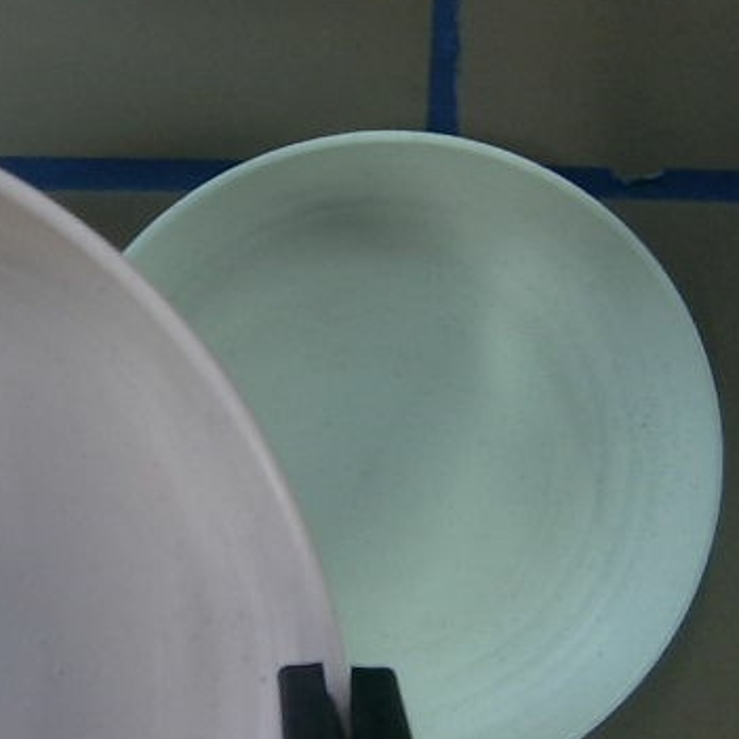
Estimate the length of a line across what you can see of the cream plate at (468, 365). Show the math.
Actual size ≈ 17.8 cm
Opposite edges: (326, 136), (631, 688)
Size in the image = √((631 − 326)² + (688 − 136)²) = 631 px
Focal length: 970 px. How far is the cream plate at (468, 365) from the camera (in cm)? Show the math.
Distance = focal length × actual size / size in the image = 970 × 17.8 / 631 = 27.4 cm
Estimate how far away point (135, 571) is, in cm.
18.5
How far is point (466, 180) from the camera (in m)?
0.277
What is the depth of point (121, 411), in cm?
17.8
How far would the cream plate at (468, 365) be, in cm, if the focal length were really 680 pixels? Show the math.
Distance = focal length × actual size / size in the image = 680 × 17.8 / 631 = 19.2 cm
